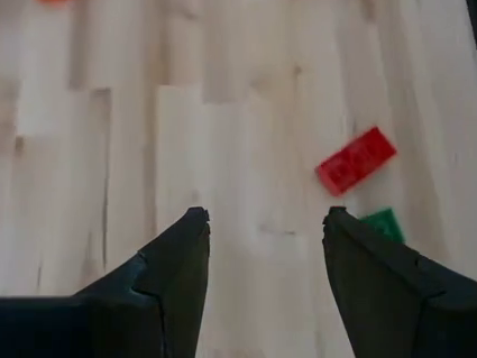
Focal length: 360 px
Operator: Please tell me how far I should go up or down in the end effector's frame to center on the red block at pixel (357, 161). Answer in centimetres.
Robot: down by 5.2
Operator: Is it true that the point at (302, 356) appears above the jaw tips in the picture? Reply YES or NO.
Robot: NO
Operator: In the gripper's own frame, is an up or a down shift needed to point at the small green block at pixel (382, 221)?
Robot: down
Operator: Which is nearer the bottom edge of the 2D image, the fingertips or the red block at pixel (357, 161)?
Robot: the fingertips
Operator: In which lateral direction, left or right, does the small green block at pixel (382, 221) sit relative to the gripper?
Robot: right
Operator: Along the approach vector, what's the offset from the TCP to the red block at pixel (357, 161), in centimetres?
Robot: 19.6
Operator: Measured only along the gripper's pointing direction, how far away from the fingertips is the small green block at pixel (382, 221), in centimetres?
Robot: 16.7
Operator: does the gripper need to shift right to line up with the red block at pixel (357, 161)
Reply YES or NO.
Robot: YES
